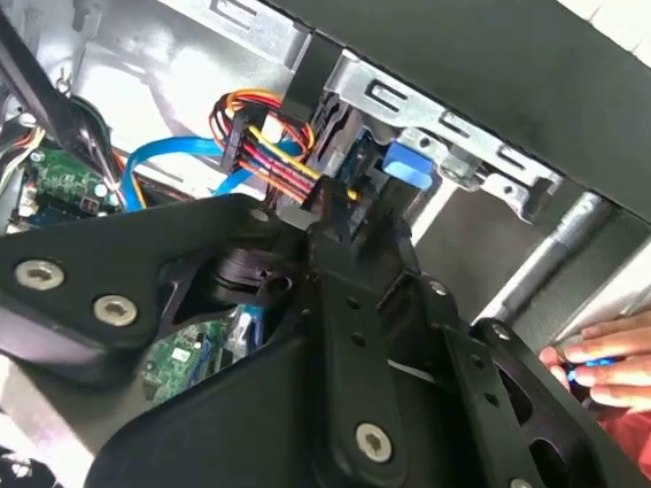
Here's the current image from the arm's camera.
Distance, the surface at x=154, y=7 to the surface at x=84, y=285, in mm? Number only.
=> 252
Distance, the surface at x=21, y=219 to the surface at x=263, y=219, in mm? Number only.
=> 260
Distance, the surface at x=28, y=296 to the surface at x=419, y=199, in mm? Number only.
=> 130
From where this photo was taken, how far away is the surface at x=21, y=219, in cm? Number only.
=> 29.3
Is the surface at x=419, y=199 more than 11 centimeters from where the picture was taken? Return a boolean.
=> true
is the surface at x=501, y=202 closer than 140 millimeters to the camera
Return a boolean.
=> false
